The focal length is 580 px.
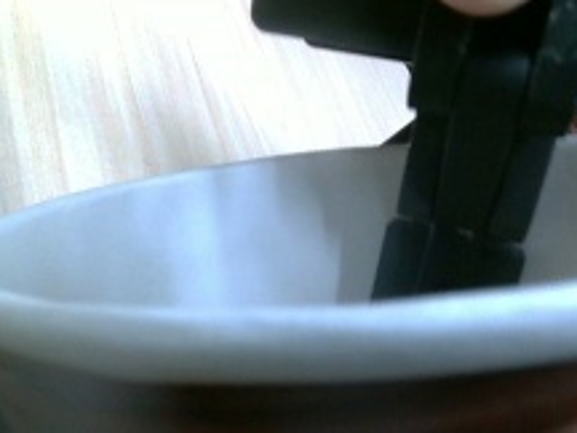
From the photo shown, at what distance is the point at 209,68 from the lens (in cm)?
29.4

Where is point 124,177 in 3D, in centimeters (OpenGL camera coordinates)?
(-5.6, 1.3, -20.0)

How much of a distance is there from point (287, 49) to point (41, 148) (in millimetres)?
244

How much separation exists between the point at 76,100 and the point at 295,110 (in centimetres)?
16.7

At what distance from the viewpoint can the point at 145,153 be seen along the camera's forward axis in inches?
8.51

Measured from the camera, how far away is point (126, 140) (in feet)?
0.697

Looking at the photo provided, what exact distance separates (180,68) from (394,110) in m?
0.297

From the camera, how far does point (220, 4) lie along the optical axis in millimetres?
347

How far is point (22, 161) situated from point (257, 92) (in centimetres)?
17.1

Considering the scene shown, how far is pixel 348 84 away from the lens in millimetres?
461

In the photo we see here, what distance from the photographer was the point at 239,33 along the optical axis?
0.344 meters

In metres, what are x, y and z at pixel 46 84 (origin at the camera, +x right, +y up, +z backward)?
(-0.080, 0.044, -0.195)

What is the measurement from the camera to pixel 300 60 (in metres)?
0.401

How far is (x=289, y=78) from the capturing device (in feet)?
1.211

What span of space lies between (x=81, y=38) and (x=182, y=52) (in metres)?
0.065

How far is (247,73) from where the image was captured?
325mm

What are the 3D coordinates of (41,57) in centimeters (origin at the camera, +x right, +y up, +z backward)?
(-8.4, 5.4, -20.1)
